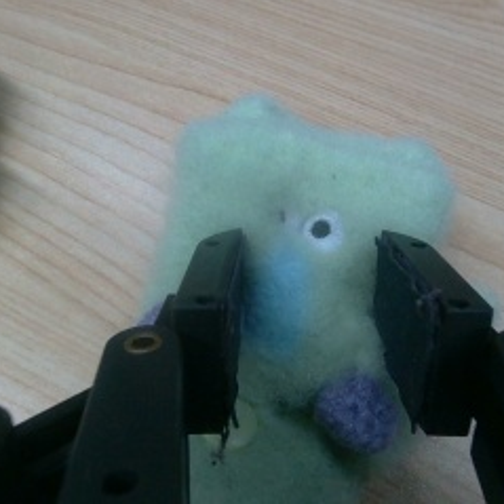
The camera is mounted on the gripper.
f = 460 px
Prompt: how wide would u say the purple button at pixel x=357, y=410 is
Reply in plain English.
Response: Edge to edge, the purple button at pixel x=357, y=410 spans 1.3 cm.

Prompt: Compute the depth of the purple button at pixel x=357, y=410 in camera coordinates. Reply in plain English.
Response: The purple button at pixel x=357, y=410 lies at roughly 8.1 cm from the camera.

